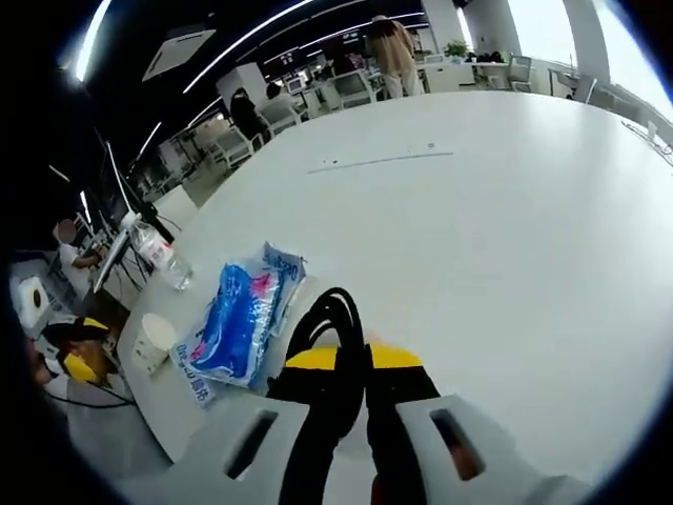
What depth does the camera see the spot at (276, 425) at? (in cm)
4.3 cm from the camera.
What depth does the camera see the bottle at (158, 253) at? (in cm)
27.3 cm from the camera.
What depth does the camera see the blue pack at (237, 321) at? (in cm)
19.8 cm from the camera.
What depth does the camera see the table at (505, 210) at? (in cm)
20.7 cm from the camera.
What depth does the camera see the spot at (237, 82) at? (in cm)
368.9 cm from the camera.
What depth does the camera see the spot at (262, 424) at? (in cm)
4.4 cm from the camera.
